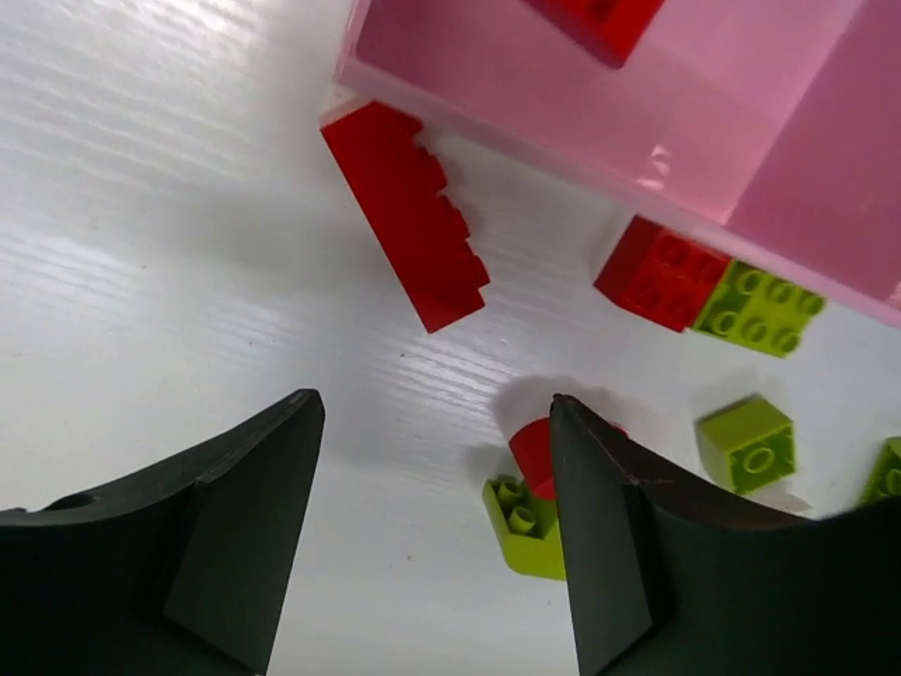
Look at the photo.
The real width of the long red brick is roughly 0.8 inches.
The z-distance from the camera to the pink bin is 6.8 inches.
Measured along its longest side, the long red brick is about 2.5 inches.
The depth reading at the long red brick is 5.7 inches.
